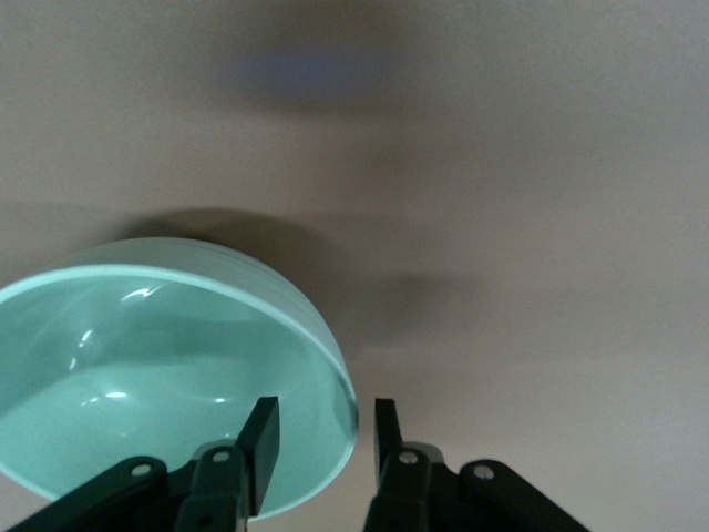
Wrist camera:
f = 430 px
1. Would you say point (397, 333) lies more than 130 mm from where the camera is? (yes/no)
yes
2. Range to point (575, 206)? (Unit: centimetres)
16.7 cm
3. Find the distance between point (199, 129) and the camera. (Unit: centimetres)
14.8 cm
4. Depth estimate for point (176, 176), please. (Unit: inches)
6.2 in
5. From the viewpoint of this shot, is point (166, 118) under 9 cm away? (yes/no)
no
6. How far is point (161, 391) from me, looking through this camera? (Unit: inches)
7.3 in
